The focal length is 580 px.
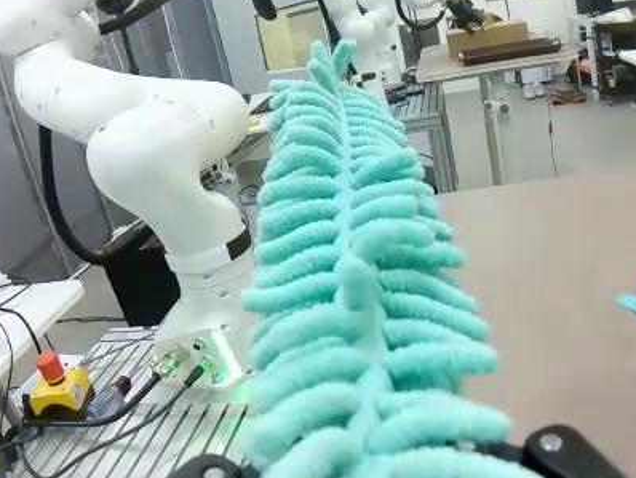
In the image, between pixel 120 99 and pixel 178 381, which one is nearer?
pixel 120 99

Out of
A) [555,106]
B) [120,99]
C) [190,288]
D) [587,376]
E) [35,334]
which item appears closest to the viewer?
[587,376]

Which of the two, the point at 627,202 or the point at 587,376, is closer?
the point at 587,376

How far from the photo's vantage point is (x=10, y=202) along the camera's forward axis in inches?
136.44

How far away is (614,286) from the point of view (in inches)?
21.00

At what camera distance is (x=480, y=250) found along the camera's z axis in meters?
0.688

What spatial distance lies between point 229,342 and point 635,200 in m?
0.583

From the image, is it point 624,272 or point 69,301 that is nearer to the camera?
point 624,272

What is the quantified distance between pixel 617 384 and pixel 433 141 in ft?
6.418

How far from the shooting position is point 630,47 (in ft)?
15.523

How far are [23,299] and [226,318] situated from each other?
0.482 m

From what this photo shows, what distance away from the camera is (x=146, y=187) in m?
0.652

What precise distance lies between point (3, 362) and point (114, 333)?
273 mm

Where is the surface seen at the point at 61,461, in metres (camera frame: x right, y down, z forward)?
(-0.357, 0.308, 0.703)

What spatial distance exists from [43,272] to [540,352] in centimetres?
392.1

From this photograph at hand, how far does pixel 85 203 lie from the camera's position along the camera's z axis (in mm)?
4173

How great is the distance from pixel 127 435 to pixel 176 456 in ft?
0.317

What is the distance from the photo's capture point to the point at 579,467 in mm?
88

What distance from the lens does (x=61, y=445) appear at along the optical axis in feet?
2.403

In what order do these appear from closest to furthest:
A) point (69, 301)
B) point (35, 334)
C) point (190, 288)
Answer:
point (190, 288)
point (35, 334)
point (69, 301)

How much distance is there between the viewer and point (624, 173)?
784mm

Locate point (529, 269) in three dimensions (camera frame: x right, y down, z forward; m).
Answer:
(0.235, 0.035, 0.610)

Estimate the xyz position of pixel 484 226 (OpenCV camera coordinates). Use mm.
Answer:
(222, -16, 747)
